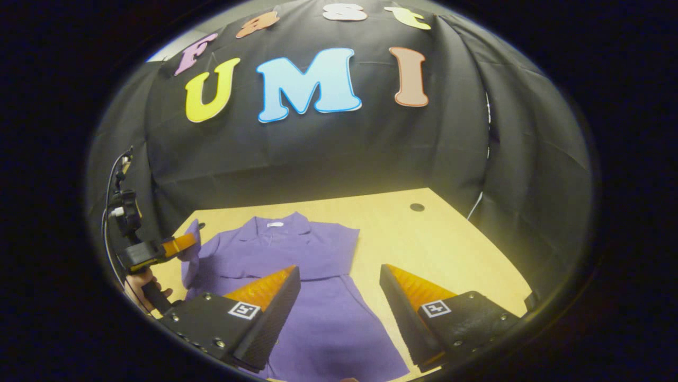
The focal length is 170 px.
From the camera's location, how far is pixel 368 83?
44.5 cm

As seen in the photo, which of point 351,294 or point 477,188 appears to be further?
point 477,188

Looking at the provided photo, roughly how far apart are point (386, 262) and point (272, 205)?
49.7 cm

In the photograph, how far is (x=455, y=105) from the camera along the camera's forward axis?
1.538 feet

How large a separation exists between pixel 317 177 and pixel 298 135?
0.185m

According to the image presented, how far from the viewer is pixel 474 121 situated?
0.463 meters

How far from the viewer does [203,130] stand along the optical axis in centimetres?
47.0

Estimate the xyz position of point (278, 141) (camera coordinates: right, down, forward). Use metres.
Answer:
(-0.215, -0.213, 0.536)

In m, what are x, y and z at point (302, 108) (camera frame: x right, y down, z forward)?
(-0.124, -0.325, 0.485)

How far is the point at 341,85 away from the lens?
442 millimetres

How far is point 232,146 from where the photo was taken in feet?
1.722

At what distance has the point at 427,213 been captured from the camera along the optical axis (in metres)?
0.515

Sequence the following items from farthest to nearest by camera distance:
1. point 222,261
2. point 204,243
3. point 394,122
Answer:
point 394,122
point 204,243
point 222,261

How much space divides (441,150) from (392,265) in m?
0.546

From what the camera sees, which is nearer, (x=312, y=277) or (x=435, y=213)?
(x=312, y=277)

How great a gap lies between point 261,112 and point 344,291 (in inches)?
25.12

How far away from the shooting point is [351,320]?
217 millimetres

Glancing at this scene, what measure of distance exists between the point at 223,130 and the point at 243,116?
0.336 feet

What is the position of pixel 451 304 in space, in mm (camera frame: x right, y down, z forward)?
(62, 68, 60)

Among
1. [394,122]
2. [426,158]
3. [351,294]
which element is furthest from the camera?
[426,158]

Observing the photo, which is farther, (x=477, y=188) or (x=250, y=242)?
(x=477, y=188)

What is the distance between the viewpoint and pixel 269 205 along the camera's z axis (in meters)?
0.653

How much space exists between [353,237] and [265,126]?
498mm
